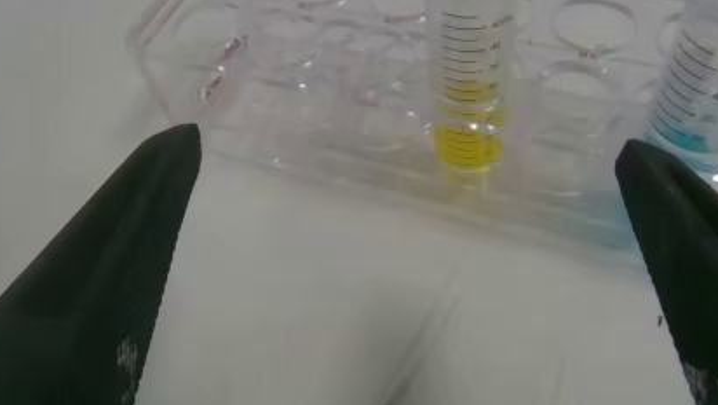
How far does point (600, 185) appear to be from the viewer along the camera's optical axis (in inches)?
9.54

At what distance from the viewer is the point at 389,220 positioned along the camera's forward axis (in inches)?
9.99

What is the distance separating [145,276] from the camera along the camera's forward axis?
3.61 inches

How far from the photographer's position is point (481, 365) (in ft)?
0.714

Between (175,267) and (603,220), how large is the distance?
0.616 ft

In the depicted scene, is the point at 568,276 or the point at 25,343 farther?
the point at 568,276

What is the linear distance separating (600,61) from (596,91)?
22mm

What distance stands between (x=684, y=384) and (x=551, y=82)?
15.1cm

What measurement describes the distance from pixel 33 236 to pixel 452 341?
0.200 meters

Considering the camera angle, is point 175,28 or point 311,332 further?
point 175,28

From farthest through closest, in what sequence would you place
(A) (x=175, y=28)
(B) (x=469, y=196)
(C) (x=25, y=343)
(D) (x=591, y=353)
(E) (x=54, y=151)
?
(A) (x=175, y=28), (E) (x=54, y=151), (B) (x=469, y=196), (D) (x=591, y=353), (C) (x=25, y=343)

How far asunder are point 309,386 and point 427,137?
4.92 inches

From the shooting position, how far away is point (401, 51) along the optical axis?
0.302 m

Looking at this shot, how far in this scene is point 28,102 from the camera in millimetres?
317

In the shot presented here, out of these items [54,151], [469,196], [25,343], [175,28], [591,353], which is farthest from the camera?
[175,28]

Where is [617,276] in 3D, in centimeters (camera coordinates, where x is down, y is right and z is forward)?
(3.0, 10.5, 23.0)

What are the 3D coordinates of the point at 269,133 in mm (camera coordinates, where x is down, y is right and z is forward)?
(-35, -45, 286)

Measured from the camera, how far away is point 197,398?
0.222 meters

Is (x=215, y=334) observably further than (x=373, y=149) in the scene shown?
No

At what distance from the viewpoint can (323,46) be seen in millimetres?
313

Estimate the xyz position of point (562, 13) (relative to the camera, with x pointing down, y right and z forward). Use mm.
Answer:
(-107, 114, 313)

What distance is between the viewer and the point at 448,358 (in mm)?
220

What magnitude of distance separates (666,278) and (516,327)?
0.423 feet
